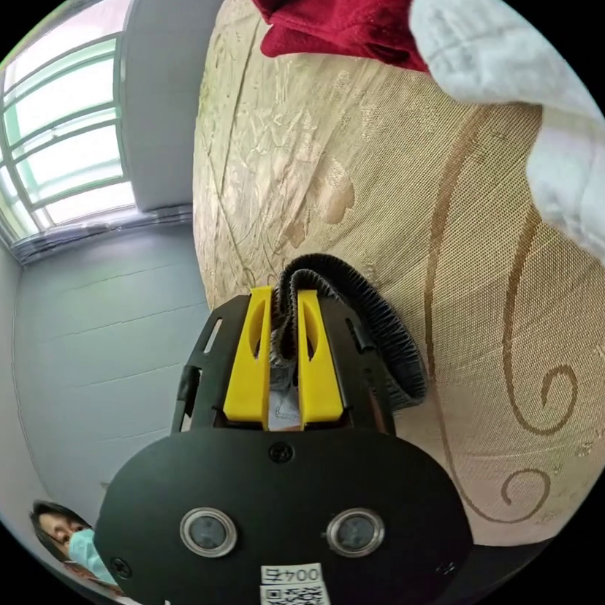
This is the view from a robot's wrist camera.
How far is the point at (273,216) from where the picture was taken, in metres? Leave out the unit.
0.376

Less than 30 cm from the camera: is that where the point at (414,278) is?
yes

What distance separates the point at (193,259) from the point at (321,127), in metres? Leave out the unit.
2.853

